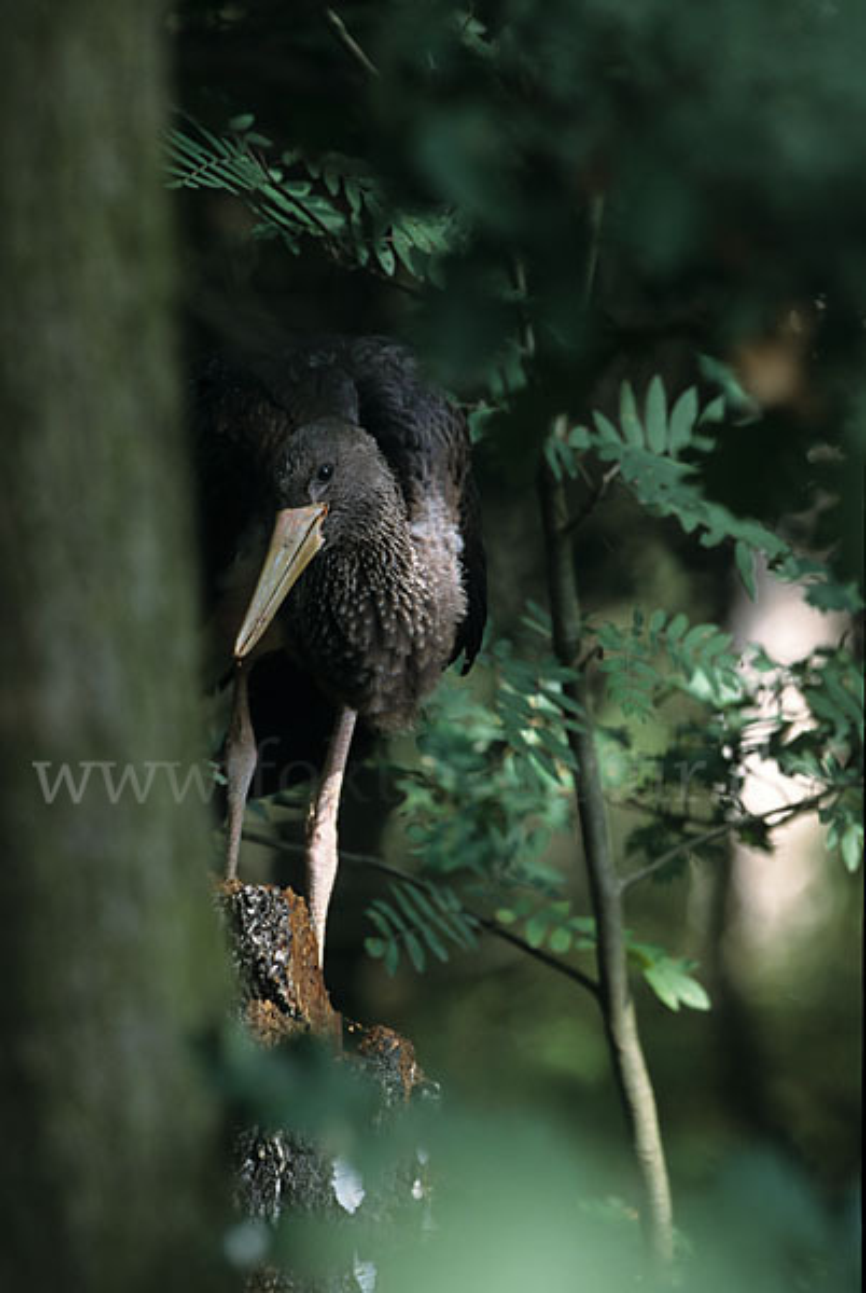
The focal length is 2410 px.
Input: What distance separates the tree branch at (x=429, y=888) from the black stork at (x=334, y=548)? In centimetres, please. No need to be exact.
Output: Best guess: 30 cm.
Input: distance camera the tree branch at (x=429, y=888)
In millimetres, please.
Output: Somewhere near 2046 mm.
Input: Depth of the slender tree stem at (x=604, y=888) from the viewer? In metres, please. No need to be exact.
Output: Looks like 2.10 m.
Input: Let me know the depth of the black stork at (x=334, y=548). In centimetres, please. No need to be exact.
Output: Depth: 199 cm.
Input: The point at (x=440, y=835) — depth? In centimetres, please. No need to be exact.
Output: Depth: 213 cm.
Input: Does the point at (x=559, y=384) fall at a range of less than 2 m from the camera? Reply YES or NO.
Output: YES
